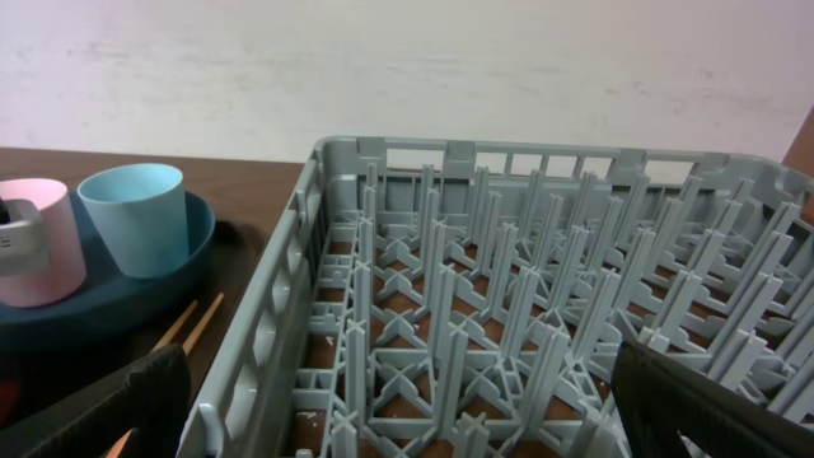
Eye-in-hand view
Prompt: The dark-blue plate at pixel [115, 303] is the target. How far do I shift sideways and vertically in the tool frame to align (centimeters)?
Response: Left: 19.8 centimeters / down: 9.2 centimeters.

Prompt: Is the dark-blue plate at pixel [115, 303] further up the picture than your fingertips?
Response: Yes.

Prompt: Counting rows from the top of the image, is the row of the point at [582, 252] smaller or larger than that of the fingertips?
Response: Smaller.

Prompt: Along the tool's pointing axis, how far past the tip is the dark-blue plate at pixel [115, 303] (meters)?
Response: 0.159 meters.

